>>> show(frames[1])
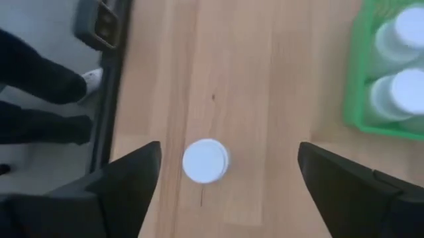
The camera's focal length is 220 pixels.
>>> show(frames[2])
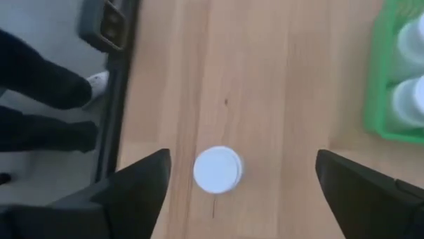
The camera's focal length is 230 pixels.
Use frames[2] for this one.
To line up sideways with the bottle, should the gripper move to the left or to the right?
Right.
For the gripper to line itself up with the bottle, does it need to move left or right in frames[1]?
Right.
